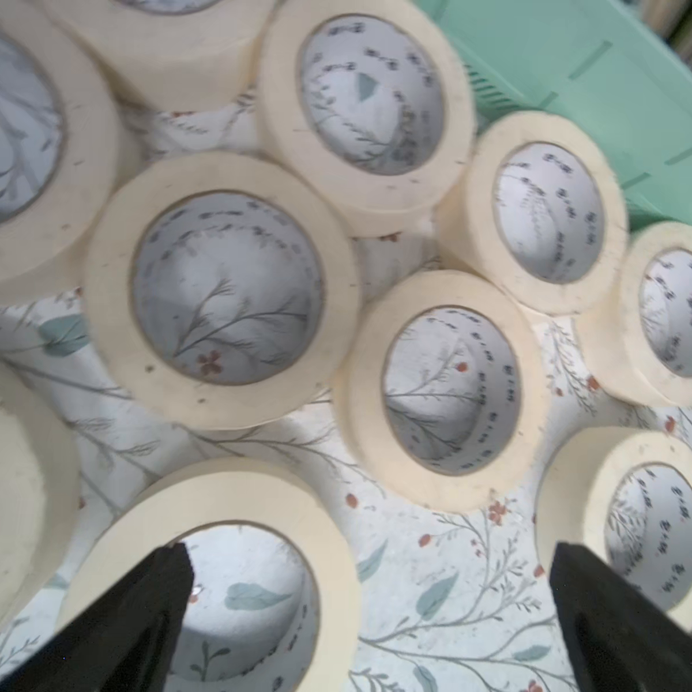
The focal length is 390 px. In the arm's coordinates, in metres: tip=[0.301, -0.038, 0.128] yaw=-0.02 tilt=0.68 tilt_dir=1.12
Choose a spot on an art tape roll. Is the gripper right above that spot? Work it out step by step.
Art tape roll: at (660, 500)
Going straight down, the gripper lands at: (307, 494)
Error right in the picture ~ 0.246 m
Error up in the picture ~ -0.024 m
Picture right, in the arm's axes = (cos(yaw), sin(yaw)) = (cos(-0.02), sin(-0.02)) = (1.000, -0.020)
Picture up, in the arm's axes = (-sin(yaw), cos(yaw)) = (0.020, 1.000)
Move = error right * picture right + error up * picture up = 0.246 * (1.000, -0.020) + (-0.024) * (0.020, 1.000) = (0.246, -0.029) m
Target = tip + move = (0.301, -0.038) + (0.246, -0.029) = (0.547, -0.067) m
Distance to move = sqrt(0.246**2 + (-0.029)**2) = 0.248 m
Lined up (within 0.02 m)? 0.248 >= 0.02, so no
